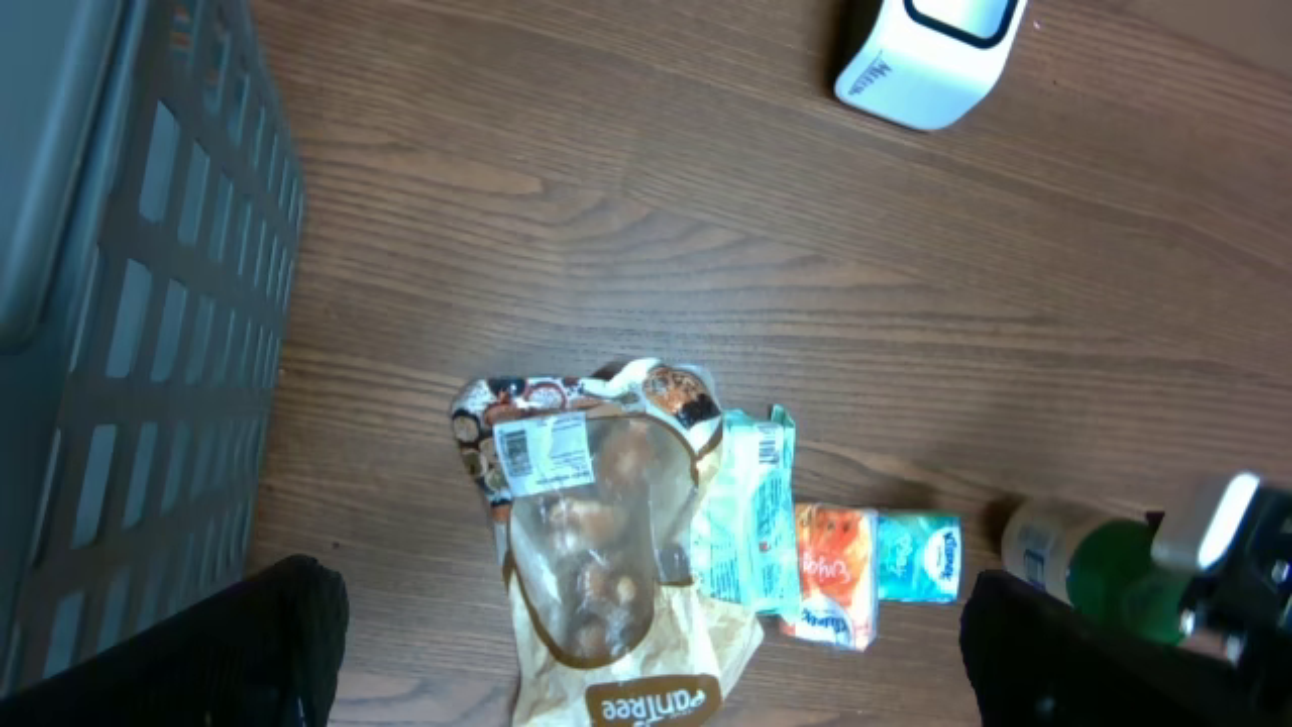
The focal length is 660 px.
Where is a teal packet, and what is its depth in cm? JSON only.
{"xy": [917, 564], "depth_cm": 40.0}
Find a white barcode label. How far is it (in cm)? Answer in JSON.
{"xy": [546, 457], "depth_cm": 33.7}
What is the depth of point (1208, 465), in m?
0.50
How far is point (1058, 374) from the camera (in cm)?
46.8
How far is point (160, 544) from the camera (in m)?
0.19
